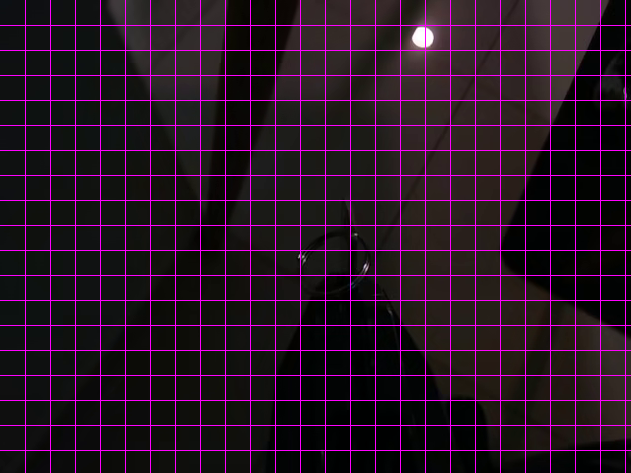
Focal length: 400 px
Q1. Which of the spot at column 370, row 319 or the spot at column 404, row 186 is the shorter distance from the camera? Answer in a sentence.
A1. The spot at column 370, row 319 sits closer.

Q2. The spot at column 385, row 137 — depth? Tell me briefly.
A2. Around 81.1 cm.

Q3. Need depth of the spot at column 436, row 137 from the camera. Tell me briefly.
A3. Roughly 82.2 cm.

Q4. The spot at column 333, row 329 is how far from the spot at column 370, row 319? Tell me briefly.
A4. Estimated: 0.8 cm.

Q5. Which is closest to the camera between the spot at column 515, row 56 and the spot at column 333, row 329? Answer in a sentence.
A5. It's the spot at column 333, row 329.

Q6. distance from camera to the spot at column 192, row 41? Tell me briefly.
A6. Looks like 83.3 cm.

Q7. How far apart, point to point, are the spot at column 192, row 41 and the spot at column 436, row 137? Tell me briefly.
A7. About 55.7 cm apart.

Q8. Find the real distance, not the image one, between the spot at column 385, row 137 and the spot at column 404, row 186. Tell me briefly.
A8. 11.5 cm or so.

